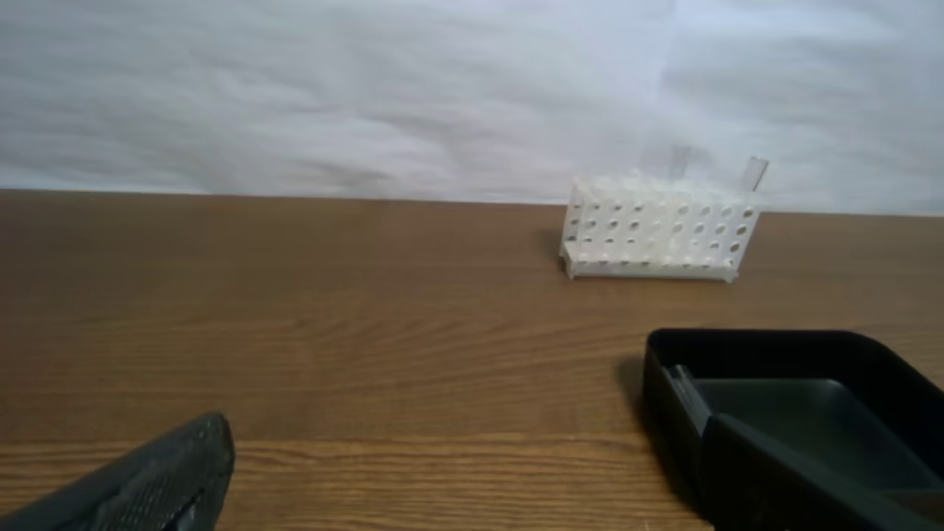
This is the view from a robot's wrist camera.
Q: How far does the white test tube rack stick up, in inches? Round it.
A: Its top is 4 inches up.
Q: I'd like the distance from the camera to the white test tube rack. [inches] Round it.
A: Depth: 18 inches.
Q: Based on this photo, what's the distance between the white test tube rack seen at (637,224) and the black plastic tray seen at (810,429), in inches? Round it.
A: Close to 9 inches.
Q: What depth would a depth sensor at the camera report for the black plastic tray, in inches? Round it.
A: Maybe 13 inches.
